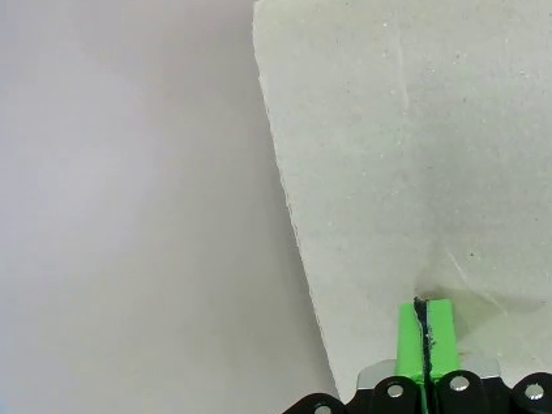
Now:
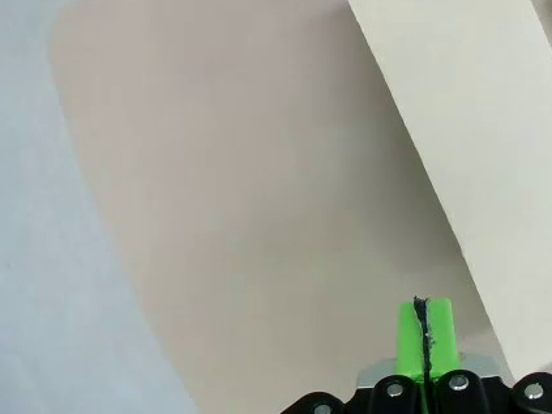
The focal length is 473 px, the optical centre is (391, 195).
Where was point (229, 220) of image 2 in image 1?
[55, 301]
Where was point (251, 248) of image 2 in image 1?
[83, 347]
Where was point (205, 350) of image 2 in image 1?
out of view
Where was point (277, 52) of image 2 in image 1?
[129, 61]
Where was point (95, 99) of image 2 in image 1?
out of view
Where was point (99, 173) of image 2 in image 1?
out of view
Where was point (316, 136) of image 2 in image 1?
[173, 226]
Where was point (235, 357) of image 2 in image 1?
out of view
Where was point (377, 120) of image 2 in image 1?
[279, 229]
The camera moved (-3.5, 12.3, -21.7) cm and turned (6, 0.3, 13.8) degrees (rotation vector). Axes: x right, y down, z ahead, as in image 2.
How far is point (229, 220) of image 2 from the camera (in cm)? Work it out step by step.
Match in image 1: (55, 301)
Lens distortion: too large to triangulate
Estimated depth ≈ 45.8 cm
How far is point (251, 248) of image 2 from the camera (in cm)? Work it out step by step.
Match in image 1: (83, 347)
Lens distortion: too large to triangulate
Estimated depth ≈ 46.4 cm
